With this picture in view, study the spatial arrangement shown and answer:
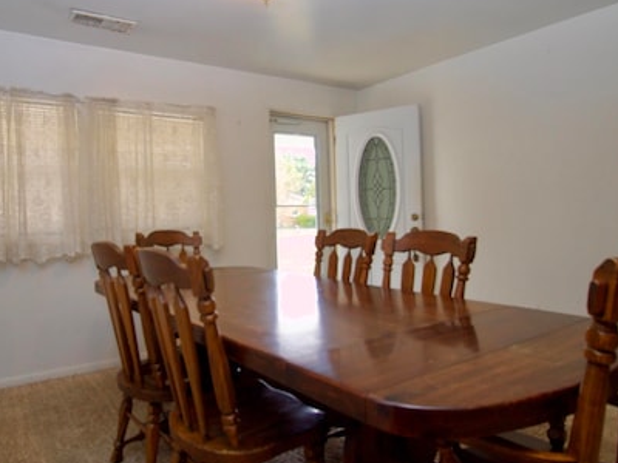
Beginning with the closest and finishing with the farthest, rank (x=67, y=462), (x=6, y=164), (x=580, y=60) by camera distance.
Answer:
(x=67, y=462)
(x=6, y=164)
(x=580, y=60)

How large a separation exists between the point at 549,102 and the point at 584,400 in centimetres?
301

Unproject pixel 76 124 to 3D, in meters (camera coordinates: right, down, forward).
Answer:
(-1.59, -0.73, 2.98)

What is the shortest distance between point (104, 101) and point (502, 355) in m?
2.95

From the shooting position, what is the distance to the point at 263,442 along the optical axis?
131 centimetres

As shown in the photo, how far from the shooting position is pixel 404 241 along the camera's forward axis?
2.20m

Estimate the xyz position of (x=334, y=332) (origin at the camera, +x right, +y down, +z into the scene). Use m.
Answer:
(0.07, 0.29, 1.38)

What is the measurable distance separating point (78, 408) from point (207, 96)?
2468mm

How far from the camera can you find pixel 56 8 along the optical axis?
2.51 m

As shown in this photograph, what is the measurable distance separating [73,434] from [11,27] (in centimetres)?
247

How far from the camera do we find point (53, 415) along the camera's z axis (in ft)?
7.81

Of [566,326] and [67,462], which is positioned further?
[67,462]

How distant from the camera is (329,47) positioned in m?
3.47

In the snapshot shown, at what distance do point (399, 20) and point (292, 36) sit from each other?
695 mm

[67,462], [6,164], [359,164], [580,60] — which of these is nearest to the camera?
[67,462]

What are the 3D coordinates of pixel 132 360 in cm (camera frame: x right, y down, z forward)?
(-70, 51, 176)

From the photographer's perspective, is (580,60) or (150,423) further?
(580,60)

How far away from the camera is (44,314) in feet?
9.57

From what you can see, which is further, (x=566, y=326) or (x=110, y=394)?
(x=110, y=394)

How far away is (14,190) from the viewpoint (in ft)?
8.94

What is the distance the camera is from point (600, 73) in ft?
10.5

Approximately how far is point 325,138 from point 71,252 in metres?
2.65

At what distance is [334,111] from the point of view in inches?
181
